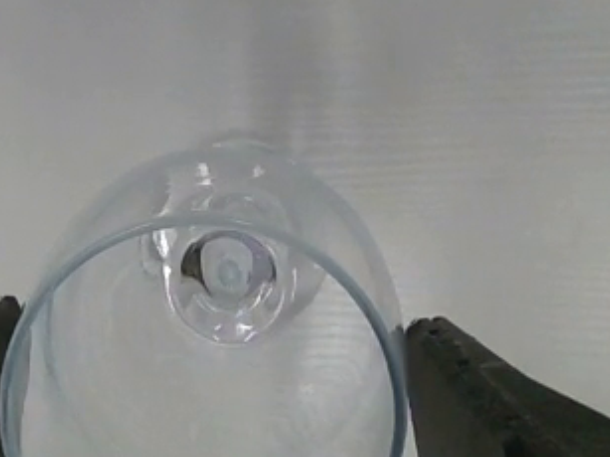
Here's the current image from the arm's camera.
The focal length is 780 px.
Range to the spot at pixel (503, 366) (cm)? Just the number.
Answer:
11.7
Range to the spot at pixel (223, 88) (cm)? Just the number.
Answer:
30.6
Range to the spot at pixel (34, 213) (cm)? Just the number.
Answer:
32.5
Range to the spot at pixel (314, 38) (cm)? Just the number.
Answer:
29.8
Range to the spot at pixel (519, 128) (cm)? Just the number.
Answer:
29.5
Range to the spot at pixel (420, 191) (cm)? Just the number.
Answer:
30.4
